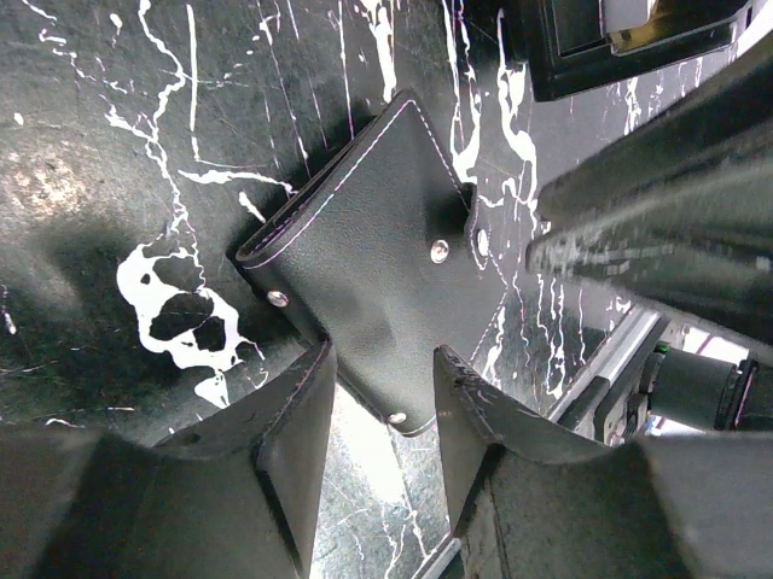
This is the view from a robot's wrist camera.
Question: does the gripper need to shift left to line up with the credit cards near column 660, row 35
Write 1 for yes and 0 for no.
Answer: 0

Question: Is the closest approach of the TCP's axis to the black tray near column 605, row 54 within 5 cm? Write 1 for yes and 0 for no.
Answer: 0

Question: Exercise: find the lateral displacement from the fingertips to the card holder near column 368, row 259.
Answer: 0.4 cm to the left

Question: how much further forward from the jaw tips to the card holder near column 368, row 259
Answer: About 2.4 cm

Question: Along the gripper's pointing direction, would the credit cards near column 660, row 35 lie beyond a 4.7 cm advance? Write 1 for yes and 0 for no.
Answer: 1

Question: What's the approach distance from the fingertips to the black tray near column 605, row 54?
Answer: About 9.1 cm

